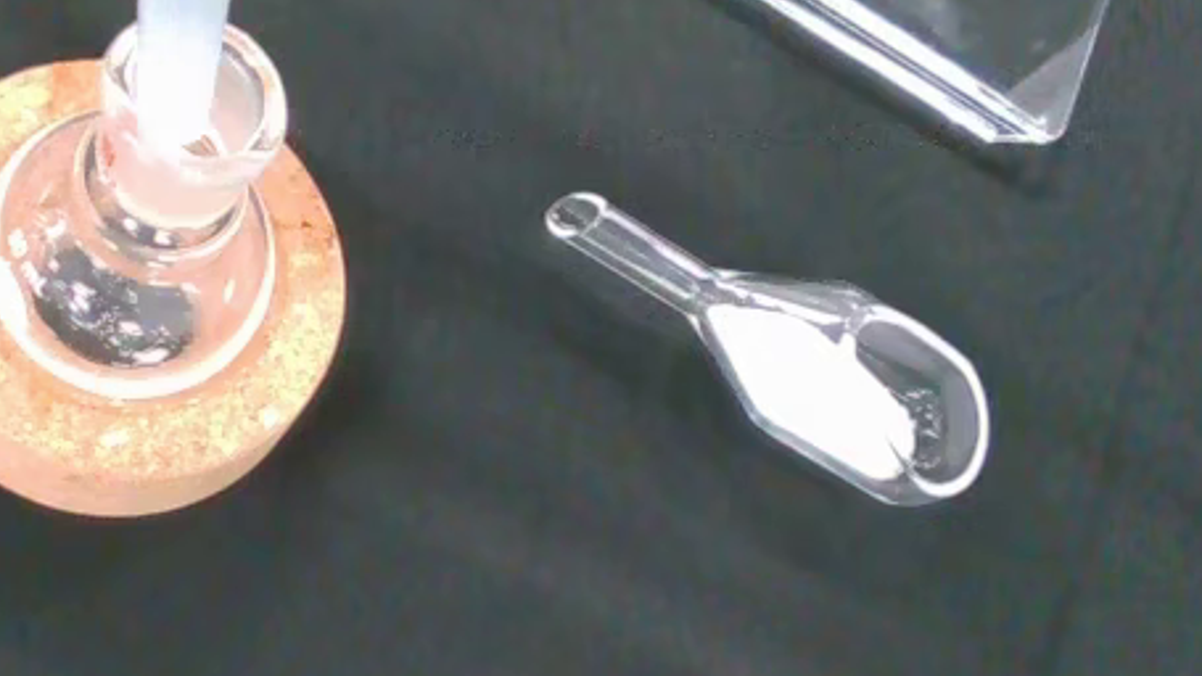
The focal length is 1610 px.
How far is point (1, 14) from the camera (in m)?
0.320
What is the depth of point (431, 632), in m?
0.319
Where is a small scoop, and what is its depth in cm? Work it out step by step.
Pixel: (841, 378)
Endpoints: (555, 205), (981, 461)
Apparent span = √((981 - 555)² + (461 - 205)²) = 497 px
Physical span ≈ 10.7 cm
Distance from the camera = focal length × physical span / apparent span = 1610 × 10.7 / 497 = 34.7 cm
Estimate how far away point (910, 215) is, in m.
0.380
